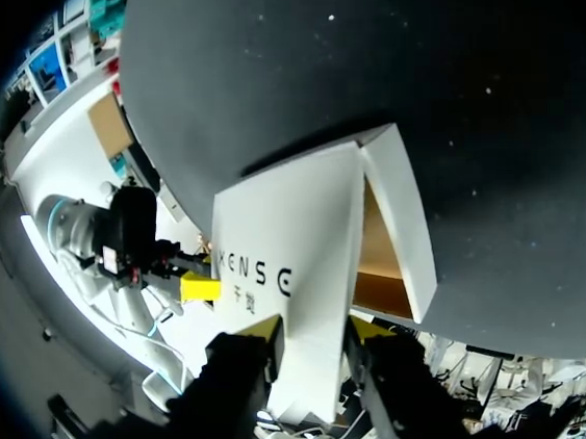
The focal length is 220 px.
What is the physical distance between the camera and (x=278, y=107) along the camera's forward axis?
0.148 metres

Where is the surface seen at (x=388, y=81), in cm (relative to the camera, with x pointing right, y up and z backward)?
(4.6, 7.1, -8.7)

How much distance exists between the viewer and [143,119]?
0.402m

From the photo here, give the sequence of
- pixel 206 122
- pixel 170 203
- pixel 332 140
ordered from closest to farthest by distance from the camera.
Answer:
pixel 332 140
pixel 206 122
pixel 170 203

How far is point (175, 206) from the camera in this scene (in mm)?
2542

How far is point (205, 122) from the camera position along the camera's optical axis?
22.7 cm

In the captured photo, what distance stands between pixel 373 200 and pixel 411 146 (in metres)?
0.054

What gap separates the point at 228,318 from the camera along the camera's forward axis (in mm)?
202

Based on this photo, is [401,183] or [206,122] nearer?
[401,183]

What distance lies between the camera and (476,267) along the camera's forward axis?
114 mm

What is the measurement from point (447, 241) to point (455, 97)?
0.097 m

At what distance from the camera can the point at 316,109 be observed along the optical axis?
0.422 ft

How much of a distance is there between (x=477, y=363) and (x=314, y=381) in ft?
8.375

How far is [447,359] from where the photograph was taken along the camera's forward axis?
1.525 metres

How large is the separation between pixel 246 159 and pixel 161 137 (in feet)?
0.975

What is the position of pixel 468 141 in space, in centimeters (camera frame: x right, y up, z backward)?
(8.5, 4.0, -7.6)

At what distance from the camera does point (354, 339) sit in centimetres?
8.4

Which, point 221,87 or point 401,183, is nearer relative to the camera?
point 401,183

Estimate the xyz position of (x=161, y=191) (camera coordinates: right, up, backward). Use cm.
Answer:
(-164.2, 36.2, -235.6)

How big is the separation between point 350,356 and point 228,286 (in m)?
0.144

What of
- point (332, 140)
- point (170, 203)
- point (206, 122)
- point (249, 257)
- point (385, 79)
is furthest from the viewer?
point (170, 203)

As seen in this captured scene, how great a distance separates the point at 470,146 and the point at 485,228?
54 millimetres

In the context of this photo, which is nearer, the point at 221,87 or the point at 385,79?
the point at 385,79
